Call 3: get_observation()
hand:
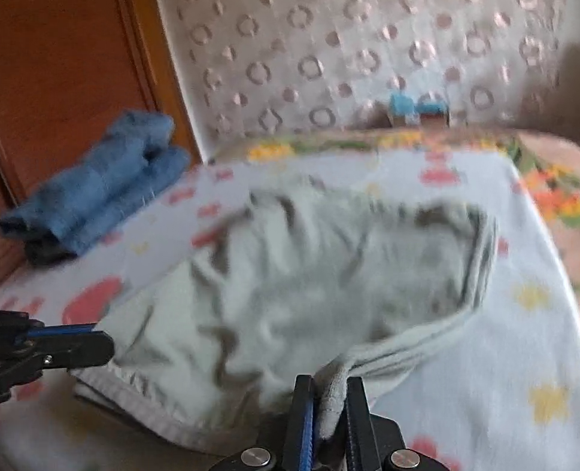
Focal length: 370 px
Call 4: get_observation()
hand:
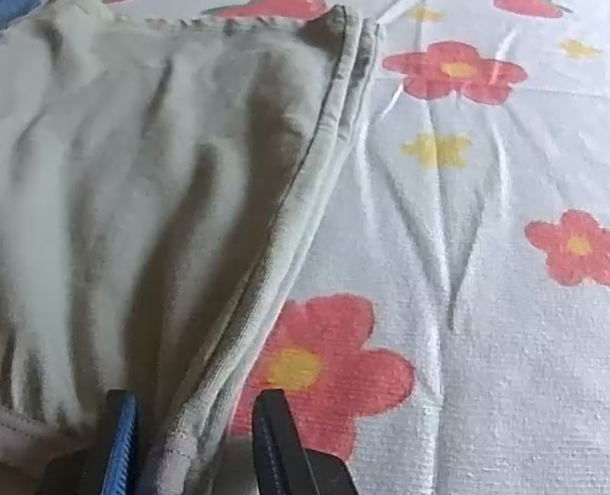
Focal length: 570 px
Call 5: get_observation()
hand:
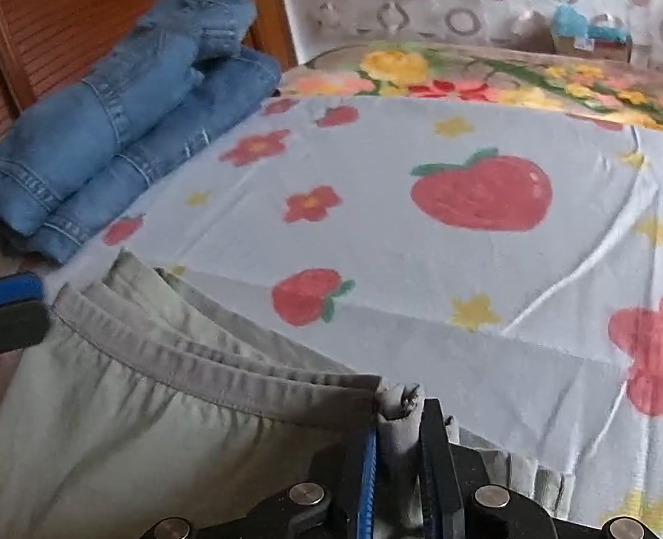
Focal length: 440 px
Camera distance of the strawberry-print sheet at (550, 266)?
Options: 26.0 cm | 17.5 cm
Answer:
17.5 cm
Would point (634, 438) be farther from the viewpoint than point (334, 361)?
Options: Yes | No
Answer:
No
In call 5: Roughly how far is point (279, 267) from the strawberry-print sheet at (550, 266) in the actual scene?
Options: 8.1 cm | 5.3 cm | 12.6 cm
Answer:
12.6 cm
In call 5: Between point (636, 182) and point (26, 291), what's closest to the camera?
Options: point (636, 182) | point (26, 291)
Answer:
point (26, 291)
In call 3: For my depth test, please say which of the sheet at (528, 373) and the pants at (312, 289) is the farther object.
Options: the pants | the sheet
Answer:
the pants
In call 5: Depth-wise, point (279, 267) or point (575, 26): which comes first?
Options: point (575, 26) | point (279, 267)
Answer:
point (279, 267)
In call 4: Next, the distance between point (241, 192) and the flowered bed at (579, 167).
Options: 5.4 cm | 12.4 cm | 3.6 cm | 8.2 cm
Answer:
12.4 cm
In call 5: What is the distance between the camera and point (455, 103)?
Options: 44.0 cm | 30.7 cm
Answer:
30.7 cm
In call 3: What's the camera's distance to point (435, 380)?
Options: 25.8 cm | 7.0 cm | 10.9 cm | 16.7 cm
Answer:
16.7 cm
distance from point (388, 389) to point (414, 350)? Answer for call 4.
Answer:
1.4 cm
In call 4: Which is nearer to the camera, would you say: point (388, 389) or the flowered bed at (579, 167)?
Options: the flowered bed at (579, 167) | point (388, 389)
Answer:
point (388, 389)
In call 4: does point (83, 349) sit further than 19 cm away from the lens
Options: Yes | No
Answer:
No
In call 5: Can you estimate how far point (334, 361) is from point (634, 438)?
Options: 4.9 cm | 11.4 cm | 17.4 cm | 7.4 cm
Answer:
11.4 cm
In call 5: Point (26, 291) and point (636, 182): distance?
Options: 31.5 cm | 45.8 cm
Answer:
31.5 cm
